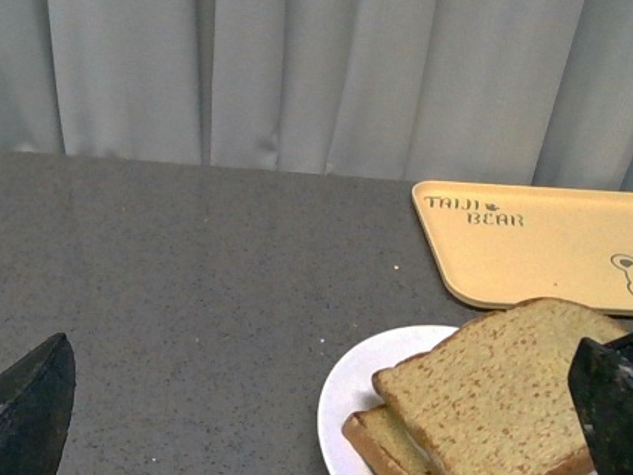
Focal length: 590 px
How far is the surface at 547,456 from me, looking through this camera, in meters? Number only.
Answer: 0.332
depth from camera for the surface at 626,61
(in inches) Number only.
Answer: 26.7
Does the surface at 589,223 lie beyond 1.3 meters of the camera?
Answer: no
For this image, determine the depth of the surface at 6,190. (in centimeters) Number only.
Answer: 64.4
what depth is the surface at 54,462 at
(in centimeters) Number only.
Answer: 8.8
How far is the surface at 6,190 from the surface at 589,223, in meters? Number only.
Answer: 0.668
